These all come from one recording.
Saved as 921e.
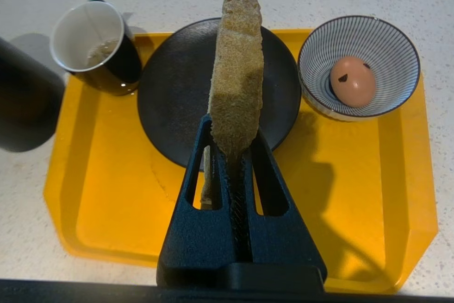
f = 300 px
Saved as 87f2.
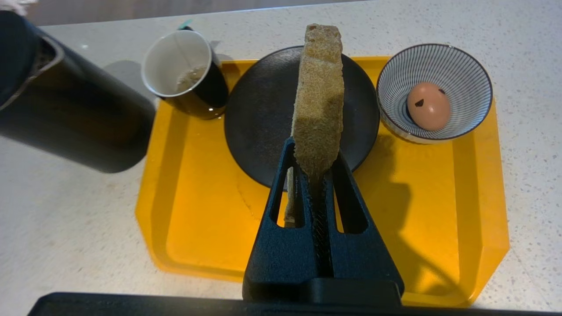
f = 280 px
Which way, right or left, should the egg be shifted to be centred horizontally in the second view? left
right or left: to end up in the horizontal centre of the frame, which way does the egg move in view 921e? left
